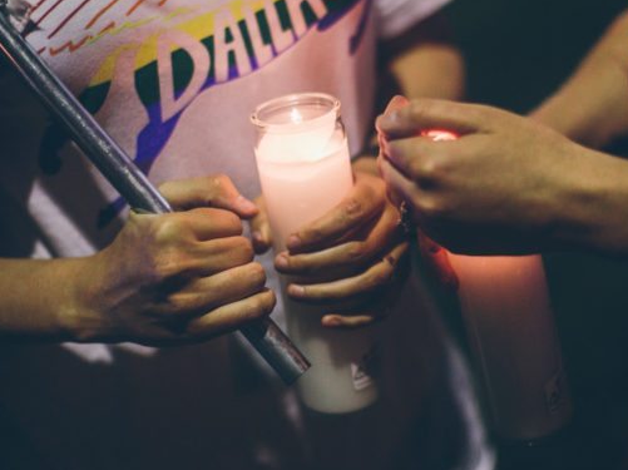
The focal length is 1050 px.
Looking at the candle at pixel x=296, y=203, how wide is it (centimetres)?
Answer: Around 5.5 centimetres.
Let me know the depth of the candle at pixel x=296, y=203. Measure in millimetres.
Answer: Around 647 millimetres.
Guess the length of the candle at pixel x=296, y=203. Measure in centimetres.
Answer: Around 20.0 centimetres.
